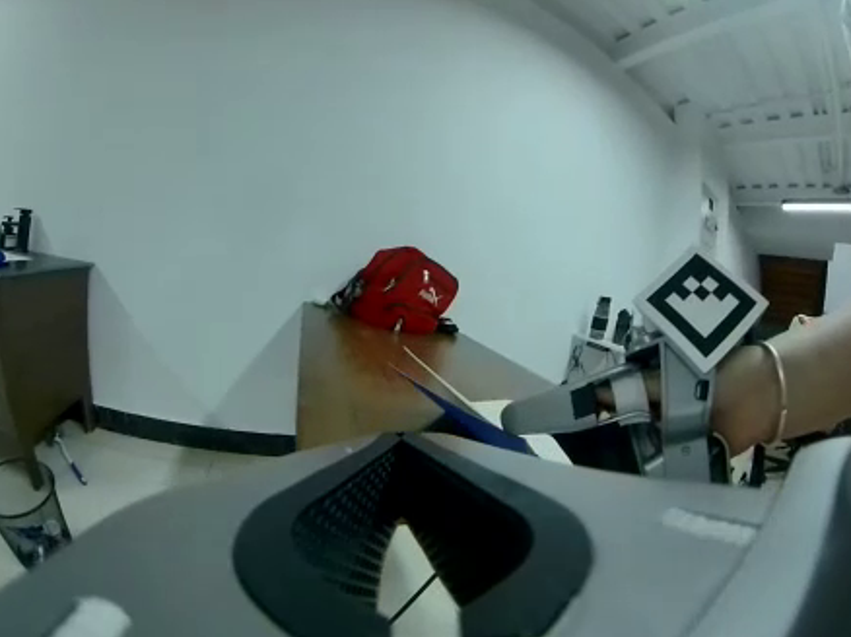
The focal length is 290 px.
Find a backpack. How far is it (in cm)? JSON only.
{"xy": [403, 294], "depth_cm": 95.4}
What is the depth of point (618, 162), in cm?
148.1
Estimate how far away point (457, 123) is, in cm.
115.9
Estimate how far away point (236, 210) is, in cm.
98.7
